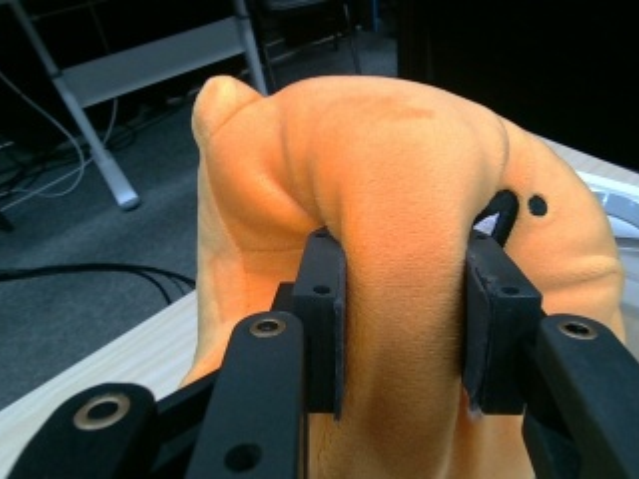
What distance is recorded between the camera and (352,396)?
0.09 meters

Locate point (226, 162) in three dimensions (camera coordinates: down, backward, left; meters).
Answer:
(-0.020, -0.116, 0.024)

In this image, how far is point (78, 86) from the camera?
171.4 cm

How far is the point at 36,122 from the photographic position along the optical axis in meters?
1.88

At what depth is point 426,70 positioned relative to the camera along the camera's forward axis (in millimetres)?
1579

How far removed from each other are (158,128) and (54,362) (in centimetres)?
122.5

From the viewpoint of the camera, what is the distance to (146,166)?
1.86 meters

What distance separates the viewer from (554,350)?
0.06 metres

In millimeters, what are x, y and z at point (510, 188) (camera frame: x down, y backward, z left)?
(-13, -108, -49)

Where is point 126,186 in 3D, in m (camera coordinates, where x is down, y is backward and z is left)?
(-0.199, -1.698, 0.718)

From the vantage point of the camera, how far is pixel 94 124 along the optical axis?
1.94 metres

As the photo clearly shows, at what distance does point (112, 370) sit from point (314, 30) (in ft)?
7.58

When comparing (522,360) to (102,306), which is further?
(102,306)

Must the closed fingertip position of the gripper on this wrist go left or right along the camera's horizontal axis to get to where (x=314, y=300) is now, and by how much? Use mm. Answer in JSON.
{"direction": "left", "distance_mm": 21}

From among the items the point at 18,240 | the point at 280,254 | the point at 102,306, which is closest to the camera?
the point at 280,254

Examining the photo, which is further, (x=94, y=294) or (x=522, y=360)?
(x=94, y=294)

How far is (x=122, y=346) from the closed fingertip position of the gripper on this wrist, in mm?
368

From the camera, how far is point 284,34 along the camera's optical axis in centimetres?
237.8

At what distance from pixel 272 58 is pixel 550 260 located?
8.450 ft

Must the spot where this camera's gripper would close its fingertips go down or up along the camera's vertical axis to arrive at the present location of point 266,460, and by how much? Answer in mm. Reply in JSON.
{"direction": "down", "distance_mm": 16}

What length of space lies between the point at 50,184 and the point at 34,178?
0.362 ft

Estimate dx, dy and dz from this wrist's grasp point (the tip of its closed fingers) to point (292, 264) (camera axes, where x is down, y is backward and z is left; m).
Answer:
(0.000, -0.016, 0.028)

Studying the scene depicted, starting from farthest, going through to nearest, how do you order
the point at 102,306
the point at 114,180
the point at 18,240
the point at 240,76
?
the point at 240,76, the point at 114,180, the point at 18,240, the point at 102,306

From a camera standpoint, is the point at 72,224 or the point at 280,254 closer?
the point at 280,254

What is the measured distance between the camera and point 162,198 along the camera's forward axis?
1677 mm

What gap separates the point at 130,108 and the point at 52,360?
1.34 meters

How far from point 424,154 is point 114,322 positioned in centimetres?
135.1
